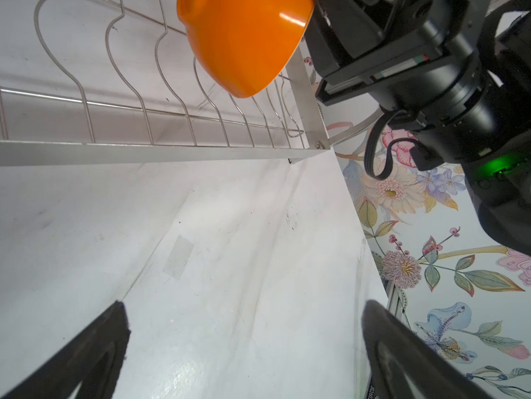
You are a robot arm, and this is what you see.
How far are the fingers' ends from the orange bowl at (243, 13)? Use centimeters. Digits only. 14.4
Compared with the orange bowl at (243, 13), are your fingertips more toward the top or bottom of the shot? bottom
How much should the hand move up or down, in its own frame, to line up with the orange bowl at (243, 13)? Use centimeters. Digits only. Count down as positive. -10.5
